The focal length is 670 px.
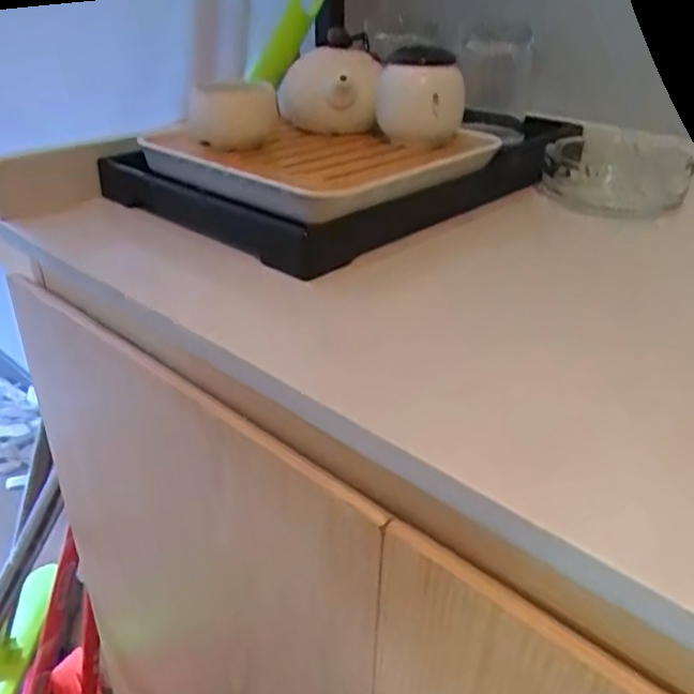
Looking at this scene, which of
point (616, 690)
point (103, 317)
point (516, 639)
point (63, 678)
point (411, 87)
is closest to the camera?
point (616, 690)

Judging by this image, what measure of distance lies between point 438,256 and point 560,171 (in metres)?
0.141

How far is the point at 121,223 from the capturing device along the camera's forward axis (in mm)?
484

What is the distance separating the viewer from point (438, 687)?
29.1 centimetres

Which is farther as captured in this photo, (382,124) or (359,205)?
(382,124)

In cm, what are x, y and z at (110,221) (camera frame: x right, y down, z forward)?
(-17.2, -9.2, 48.6)

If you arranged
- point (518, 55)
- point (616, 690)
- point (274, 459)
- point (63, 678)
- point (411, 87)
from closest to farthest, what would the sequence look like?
point (616, 690), point (274, 459), point (411, 87), point (518, 55), point (63, 678)

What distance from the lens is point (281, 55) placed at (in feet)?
2.000

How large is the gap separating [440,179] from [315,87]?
5.31 inches

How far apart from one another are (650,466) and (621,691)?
1.779 feet

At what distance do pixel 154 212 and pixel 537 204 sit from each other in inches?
11.37

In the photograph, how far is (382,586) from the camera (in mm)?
293

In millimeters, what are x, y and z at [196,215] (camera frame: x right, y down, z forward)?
(-103, -90, 457)

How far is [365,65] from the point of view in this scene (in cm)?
50.6

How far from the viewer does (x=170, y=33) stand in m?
0.512

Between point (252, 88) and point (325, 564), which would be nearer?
point (325, 564)

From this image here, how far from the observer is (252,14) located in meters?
0.579

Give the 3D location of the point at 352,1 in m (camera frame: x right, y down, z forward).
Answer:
(0.006, -0.339, 0.656)

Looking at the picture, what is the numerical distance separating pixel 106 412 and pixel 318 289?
0.233 m

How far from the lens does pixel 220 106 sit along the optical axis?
55.7 cm

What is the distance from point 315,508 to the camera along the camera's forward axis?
0.311 m

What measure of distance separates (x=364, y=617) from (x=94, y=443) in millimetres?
346

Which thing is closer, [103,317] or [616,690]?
[616,690]
